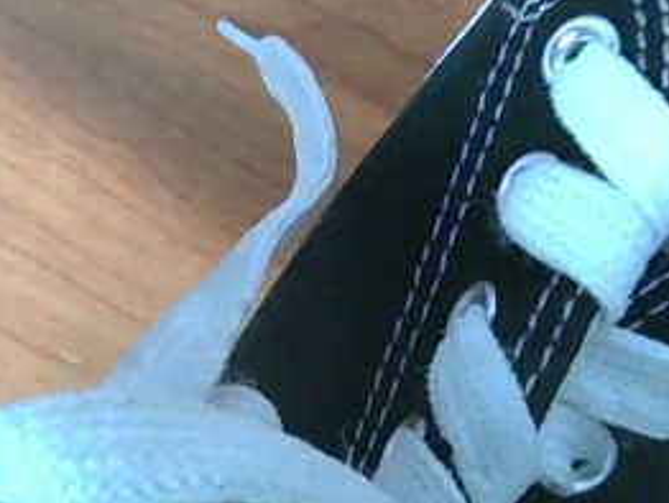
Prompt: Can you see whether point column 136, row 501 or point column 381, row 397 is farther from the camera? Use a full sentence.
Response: Comparing point column 381, row 397 and point column 136, row 501, the more distant object is point column 381, row 397.

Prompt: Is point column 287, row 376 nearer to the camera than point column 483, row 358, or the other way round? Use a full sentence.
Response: For point column 483, row 358 versus point column 287, row 376, closer to the camera is point column 483, row 358.

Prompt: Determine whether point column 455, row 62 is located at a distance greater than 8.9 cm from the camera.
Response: Yep

